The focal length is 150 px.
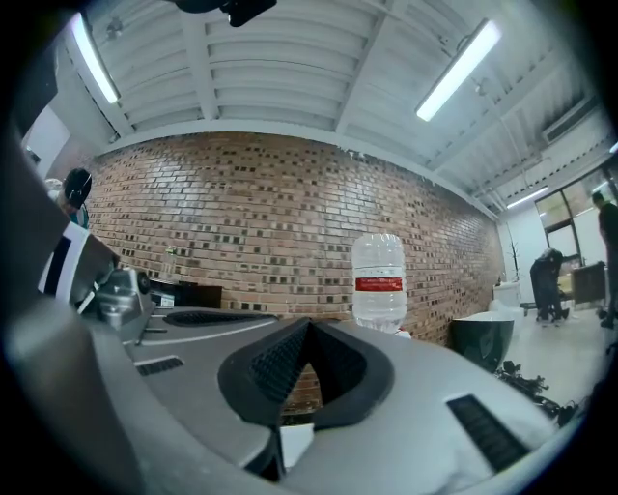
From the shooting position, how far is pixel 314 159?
3.974 feet

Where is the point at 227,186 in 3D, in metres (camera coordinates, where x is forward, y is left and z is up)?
(0.983, 0.618, 0.441)

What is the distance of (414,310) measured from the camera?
1042 millimetres

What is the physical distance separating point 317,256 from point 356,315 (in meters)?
0.493

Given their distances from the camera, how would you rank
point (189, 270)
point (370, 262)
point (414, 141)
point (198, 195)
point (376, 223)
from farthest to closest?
point (414, 141)
point (376, 223)
point (198, 195)
point (189, 270)
point (370, 262)

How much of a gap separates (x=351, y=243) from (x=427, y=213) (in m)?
1.131

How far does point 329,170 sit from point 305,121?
0.845 meters

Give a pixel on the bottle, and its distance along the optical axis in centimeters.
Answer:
(379, 281), 51.8 centimeters

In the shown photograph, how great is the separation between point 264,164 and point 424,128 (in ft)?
6.617

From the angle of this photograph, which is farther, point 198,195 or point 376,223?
point 376,223

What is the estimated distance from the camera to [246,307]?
81.4 cm

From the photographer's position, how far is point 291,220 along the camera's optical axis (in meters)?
1.012

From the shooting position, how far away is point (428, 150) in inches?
61.16

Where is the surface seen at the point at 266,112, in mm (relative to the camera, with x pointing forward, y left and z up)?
(1291, 485, 1499)

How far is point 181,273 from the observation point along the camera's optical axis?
2.524 ft

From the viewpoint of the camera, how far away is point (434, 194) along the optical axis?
1518 millimetres

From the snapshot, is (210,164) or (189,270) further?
(210,164)

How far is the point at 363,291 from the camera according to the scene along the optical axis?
21.64 inches
